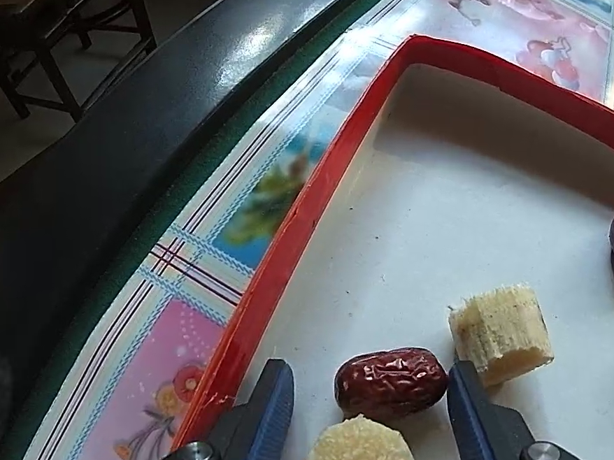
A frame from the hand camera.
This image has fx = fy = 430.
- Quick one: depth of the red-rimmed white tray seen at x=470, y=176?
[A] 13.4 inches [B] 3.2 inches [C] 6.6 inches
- C
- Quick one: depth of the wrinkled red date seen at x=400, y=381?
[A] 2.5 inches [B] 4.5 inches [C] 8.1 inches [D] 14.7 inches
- B
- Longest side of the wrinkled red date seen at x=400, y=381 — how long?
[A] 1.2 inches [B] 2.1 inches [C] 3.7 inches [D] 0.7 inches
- A
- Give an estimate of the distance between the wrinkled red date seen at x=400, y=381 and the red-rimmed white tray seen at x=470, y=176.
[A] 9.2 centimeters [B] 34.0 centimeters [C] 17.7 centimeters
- A
